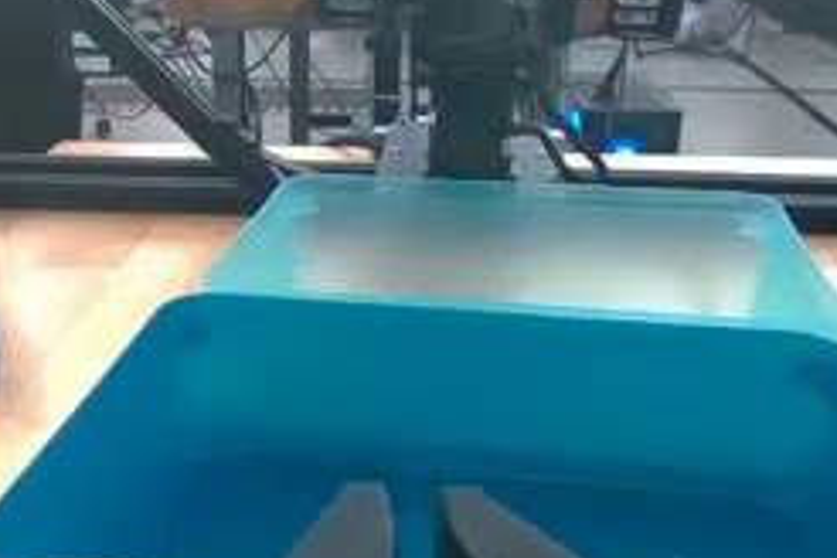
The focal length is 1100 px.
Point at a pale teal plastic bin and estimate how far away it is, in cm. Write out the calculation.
Location: (671, 253)
Edges: (247, 225), (817, 268)
Apparent span = √((817 - 247)² + (268 - 225)²) = 572 px
True span ≈ 25.5 cm
Distance from the camera = focal length × true span / apparent span = 1100 × 25.5 / 572 = 49.0 cm
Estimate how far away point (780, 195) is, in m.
0.733
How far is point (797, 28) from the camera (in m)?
5.516
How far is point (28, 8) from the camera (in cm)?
78.9
